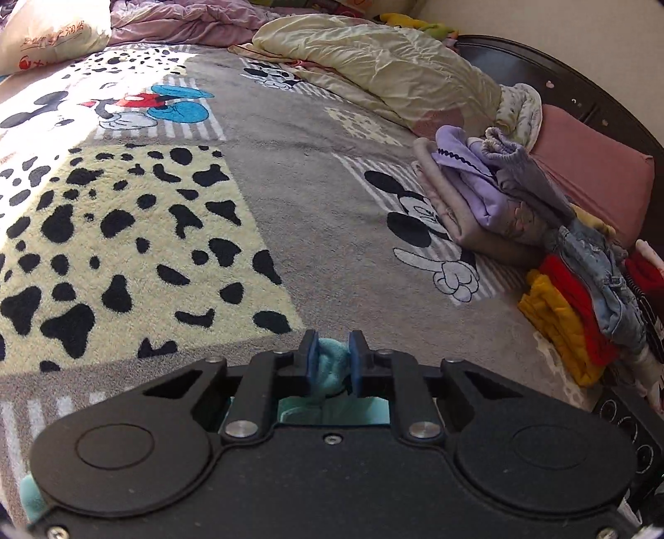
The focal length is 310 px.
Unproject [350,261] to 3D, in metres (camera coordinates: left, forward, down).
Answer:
(-0.017, 0.299, -0.006)

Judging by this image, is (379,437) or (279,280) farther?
(279,280)

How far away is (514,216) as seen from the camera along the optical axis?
1.224 feet

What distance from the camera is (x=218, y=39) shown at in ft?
2.464

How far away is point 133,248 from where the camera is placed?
20.1 cm

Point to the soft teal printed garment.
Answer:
[332, 365]

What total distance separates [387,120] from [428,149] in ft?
0.861

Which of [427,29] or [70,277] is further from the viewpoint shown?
[427,29]

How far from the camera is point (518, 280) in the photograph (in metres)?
0.433

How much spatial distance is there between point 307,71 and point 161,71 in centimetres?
39.2

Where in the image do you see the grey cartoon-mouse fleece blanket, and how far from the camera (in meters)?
(290, 187), 0.343 meters

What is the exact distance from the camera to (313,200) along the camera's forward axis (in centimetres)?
34.0

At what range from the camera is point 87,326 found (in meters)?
0.149

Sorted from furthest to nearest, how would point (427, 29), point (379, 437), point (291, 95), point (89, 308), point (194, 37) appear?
point (427, 29) → point (194, 37) → point (291, 95) → point (89, 308) → point (379, 437)

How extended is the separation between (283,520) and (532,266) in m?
0.554

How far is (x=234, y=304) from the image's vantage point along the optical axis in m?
0.212

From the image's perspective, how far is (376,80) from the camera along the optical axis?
69.7 cm

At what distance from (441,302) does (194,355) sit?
9.71 inches

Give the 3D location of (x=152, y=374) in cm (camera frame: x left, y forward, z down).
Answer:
(10.8, 15.4, 6.4)
